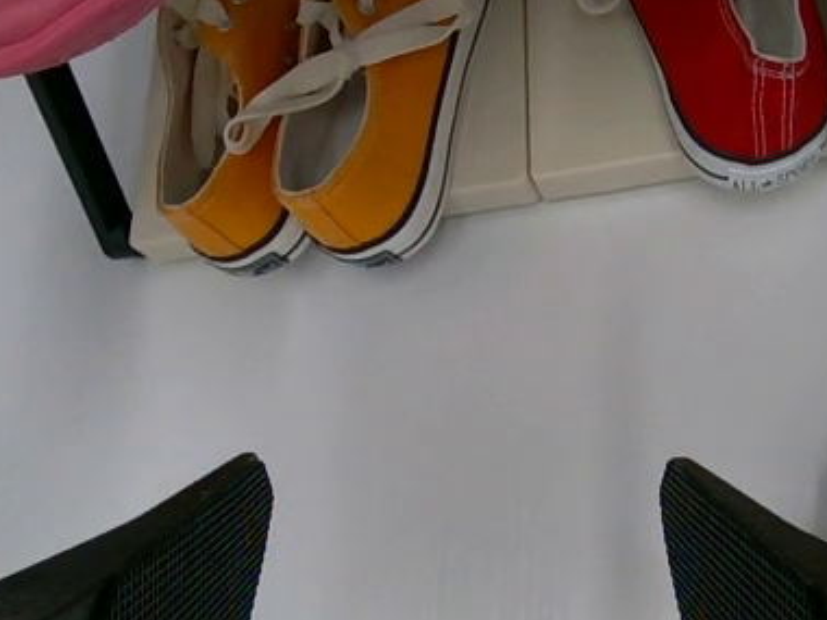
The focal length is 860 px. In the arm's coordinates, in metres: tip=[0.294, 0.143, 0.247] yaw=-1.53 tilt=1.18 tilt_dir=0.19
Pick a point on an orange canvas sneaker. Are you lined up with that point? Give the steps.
Orange canvas sneaker: pixel (227, 27)
Where the gripper would land if lowered straight down: (664, 559)
Offset right in the image ≈ -0.172 m
Offset up in the image ≈ 0.239 m
Image right, in the arm's axes = (cos(yaw), sin(yaw)) = (cos(-1.53), sin(-1.53)) = (0.041, -0.999)
Image up, in the arm's axes = (-sin(yaw), cos(yaw)) = (0.999, 0.041)
Move = offset right · image right + offset up · image up = -0.172 · (0.041, -0.999) + 0.239 · (0.999, 0.041) = (0.232, 0.182) m
New position = tip + move = (0.294, 0.143) + (0.232, 0.182) = (0.526, 0.325) m
Distance to move = √(0.232² + 0.182²) = 0.295 m
Lined up (within 0.02 m)? 0.295 ≥ 0.02, so no
